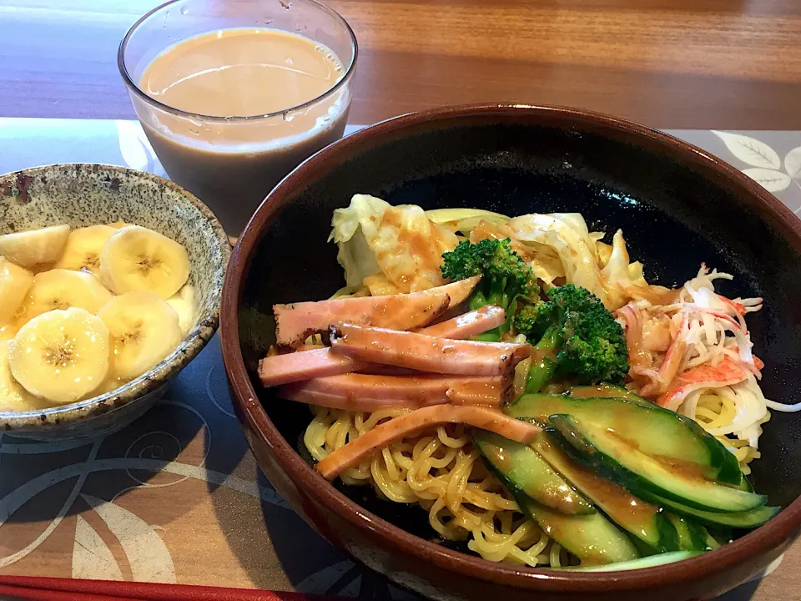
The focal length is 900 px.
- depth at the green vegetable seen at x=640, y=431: 26.1 cm
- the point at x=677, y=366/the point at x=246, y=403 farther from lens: the point at x=677, y=366
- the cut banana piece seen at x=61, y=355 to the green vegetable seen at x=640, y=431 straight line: 18.4 cm
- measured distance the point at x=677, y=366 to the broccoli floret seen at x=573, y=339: 4.3 cm
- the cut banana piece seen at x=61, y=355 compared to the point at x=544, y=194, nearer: the cut banana piece seen at x=61, y=355
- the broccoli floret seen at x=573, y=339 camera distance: 27.6 cm
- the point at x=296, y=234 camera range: 30.9 cm
